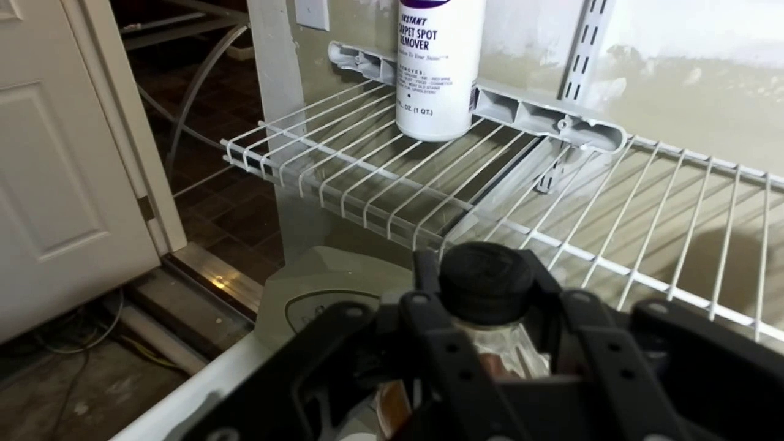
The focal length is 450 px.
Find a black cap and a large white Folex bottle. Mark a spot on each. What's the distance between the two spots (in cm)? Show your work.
Black cap: pixel (486, 277), depth: about 14.3 cm
Large white Folex bottle: pixel (442, 23), depth: about 38.9 cm
Gap across the image: about 19.1 cm
Depth gap = 38.9 - 14.3 = 24.6 cm
Distance = sqrt(gap across the image^2 + depth gap^2) = sqrt(19.1^2 + 24.6^2) = 31.1 cm
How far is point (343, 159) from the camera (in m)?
0.432
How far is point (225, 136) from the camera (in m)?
2.772
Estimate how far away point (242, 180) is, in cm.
237.3
